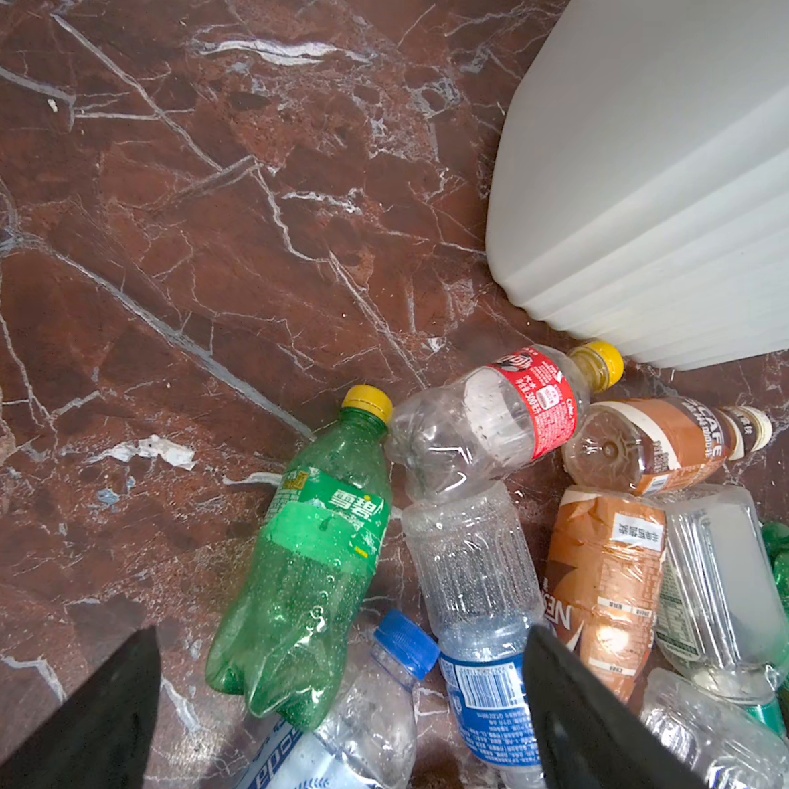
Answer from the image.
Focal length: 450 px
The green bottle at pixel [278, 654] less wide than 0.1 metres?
Yes.
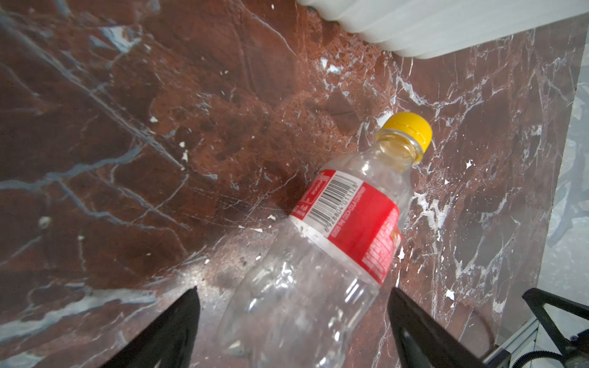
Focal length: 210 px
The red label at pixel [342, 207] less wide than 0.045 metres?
Yes.
